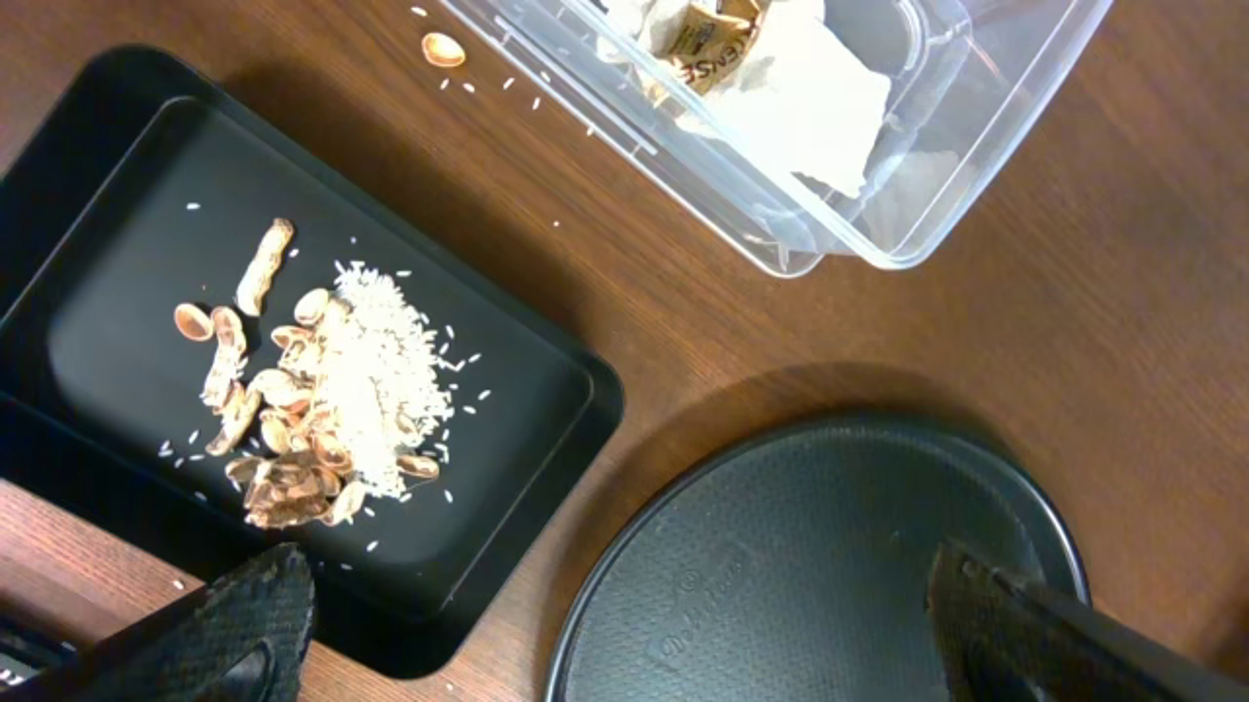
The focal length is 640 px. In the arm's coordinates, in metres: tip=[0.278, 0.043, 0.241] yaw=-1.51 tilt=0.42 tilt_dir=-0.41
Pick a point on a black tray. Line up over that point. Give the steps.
Black tray: at (149, 145)
Spot straight below the gripper: (530, 374)
Error right in the image ≈ -0.179 m
Error up in the image ≈ 0.110 m
Image right, in the arm's axes = (cos(yaw), sin(yaw)) = (cos(-1.51), sin(-1.51)) = (0.061, -0.998)
Image up, in the arm's axes = (-sin(yaw), cos(yaw)) = (0.998, 0.061)
Move = error right × image right + error up × image up = -0.179 × (0.061, -0.998) + 0.110 × (0.998, 0.061) = (0.099, 0.185) m
New position = tip + move = (0.278, 0.043) + (0.099, 0.185) = (0.377, 0.228) m
Length of the move = √(0.099² + 0.185²) = 0.210 m
Lined up before the move (within 0.02 m)? 0.210 ≥ 0.02, so no
